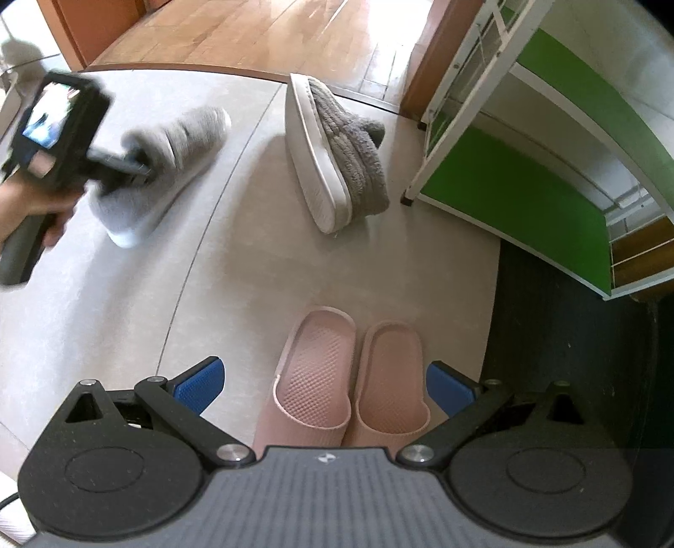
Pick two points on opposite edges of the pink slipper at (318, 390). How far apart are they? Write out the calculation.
Real size ≈ 9.4 cm
Edges: (275, 375), (350, 402)
Size in pixels = √((350 - 275)² + (402 - 375)²) = 80 px
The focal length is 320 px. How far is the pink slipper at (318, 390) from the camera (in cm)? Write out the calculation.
Distance = focal length · real size / size in pixels = 320 · 9.4 / 80 = 37.6 cm
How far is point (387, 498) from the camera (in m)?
0.05
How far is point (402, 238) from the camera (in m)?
0.46
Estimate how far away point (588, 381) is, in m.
0.47
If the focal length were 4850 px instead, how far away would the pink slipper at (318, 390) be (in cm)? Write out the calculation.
Distance = focal length · real size / size in pixels = 4850 · 9.4 / 80 = 569.9 cm
